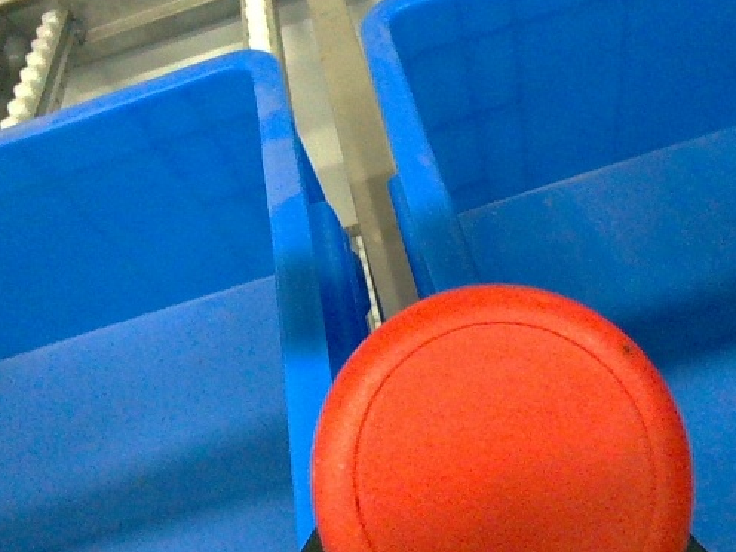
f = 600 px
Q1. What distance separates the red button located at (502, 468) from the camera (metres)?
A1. 0.057

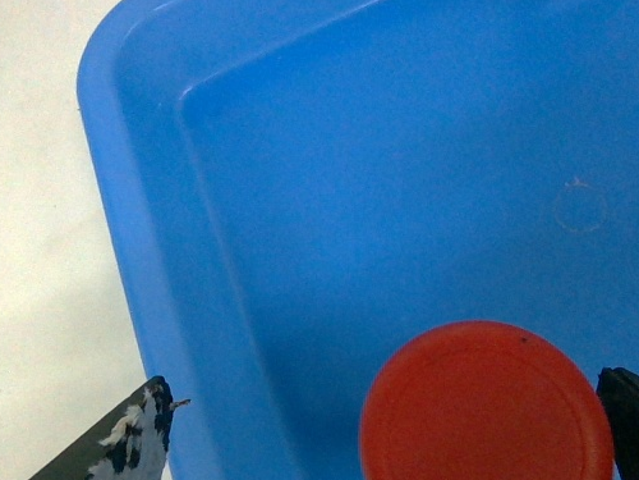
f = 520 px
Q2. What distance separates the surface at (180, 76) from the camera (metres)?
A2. 0.201

